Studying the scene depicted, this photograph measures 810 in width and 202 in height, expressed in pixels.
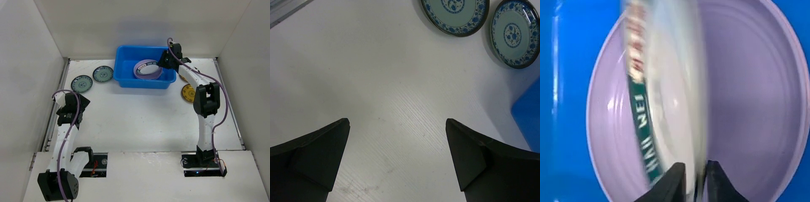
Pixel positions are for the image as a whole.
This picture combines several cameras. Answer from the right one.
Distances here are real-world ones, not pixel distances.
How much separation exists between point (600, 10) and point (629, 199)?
0.192 m

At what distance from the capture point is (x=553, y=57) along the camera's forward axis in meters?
0.379

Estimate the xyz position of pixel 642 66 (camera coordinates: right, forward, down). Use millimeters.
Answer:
(-17, 178, -18)

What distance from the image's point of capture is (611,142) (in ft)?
0.982

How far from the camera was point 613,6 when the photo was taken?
0.341 metres

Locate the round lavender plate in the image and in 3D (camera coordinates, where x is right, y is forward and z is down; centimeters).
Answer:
(756, 90), at (5.8, 23.0, -0.7)

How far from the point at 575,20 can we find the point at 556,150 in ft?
0.470

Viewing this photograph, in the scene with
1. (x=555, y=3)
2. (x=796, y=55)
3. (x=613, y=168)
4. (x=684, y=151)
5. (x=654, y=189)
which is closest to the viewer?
(x=654, y=189)

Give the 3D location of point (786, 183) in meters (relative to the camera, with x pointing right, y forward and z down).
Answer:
(0.069, 0.196, 0.051)

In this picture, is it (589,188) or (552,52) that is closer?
(589,188)

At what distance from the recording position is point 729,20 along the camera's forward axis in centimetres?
24.5

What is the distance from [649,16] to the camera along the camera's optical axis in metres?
0.177

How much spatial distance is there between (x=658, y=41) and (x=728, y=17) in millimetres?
90

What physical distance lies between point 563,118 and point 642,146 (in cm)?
22.0

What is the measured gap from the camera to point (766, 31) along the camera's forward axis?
0.719 feet

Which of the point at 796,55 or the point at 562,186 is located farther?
the point at 562,186

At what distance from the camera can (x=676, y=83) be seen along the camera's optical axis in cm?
16.8

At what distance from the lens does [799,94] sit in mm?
195
